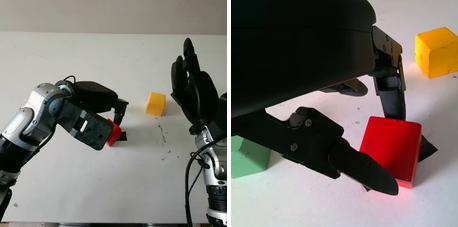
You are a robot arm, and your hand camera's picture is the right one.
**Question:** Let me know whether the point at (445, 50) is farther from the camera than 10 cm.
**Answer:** Yes.

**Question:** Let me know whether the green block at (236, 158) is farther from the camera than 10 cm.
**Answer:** Yes.

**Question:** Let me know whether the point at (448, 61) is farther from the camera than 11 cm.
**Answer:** Yes.

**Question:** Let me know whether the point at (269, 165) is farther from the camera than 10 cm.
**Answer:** Yes.

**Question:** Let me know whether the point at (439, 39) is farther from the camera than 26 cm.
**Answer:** No.

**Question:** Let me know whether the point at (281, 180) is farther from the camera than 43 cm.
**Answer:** No.

